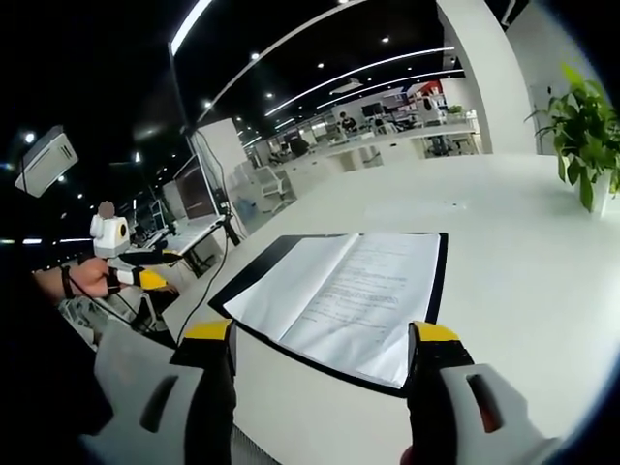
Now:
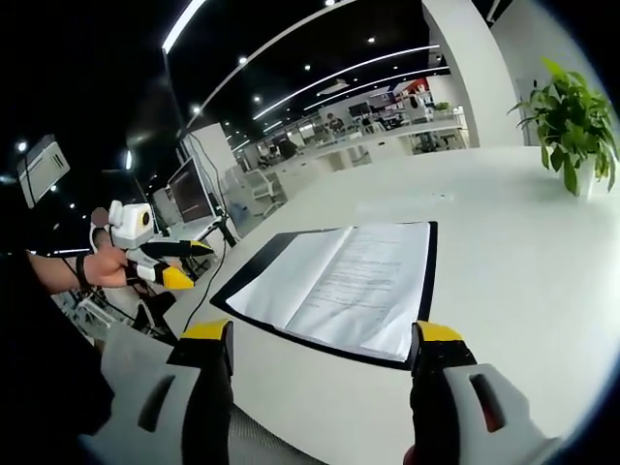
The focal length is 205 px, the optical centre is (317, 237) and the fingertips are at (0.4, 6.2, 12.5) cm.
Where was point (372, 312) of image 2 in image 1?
[372, 332]
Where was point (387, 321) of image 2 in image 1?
[386, 344]
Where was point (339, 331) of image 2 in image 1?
[335, 351]
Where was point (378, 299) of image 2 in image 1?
[379, 318]
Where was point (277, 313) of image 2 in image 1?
[273, 323]
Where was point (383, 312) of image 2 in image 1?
[383, 333]
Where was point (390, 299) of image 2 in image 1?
[393, 319]
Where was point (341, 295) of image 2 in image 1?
[341, 311]
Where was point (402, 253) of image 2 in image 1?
[409, 266]
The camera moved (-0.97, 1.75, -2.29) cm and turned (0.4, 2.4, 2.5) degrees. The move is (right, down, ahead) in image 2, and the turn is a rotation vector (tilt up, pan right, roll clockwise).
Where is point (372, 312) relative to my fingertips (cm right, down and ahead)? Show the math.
Same point in image 1: (372, 332)
Lens distortion: too large to triangulate
Depth by eye ~ 25.8 cm
Right of the camera ~ 7.4 cm
Down from the camera ~ 10.2 cm
From the fingertips = (right, down, depth) - fingertips = (7.4, 10.2, 25.8) - (0.4, 6.2, 12.5) = (7.0, 4.0, 13.3) cm
Between the fingers? no
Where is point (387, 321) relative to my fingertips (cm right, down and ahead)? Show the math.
Same point in image 1: (386, 344)
Lens distortion: too large to triangulate
Depth by eye ~ 23.0 cm
Right of the camera ~ 8.7 cm
Down from the camera ~ 10.6 cm
From the fingertips = (right, down, depth) - fingertips = (8.7, 10.6, 23.0) - (0.4, 6.2, 12.5) = (8.3, 4.4, 10.5) cm
Between the fingers? no
